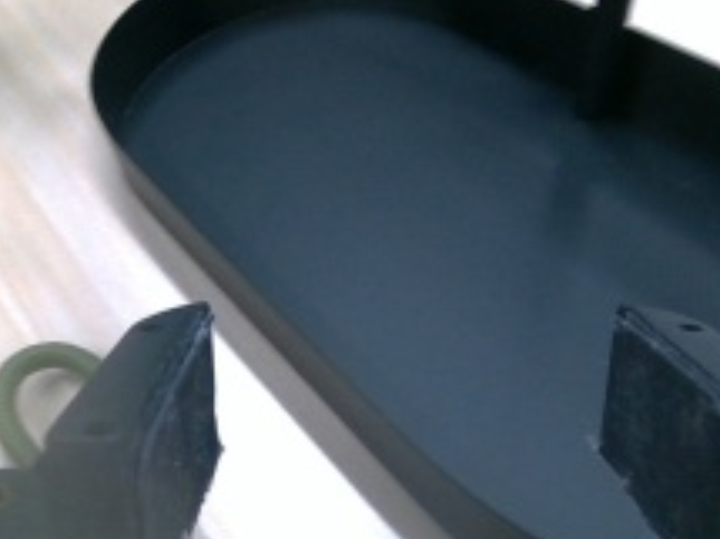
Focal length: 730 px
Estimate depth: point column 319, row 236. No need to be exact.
Approx. 0.23 m
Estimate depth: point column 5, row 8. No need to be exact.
Approx. 0.35 m
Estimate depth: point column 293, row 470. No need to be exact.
Approx. 0.18 m
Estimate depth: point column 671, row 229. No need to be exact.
Approx. 0.22 m
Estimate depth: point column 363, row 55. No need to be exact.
Approx. 0.30 m
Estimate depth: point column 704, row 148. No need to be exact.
Approx. 0.24 m
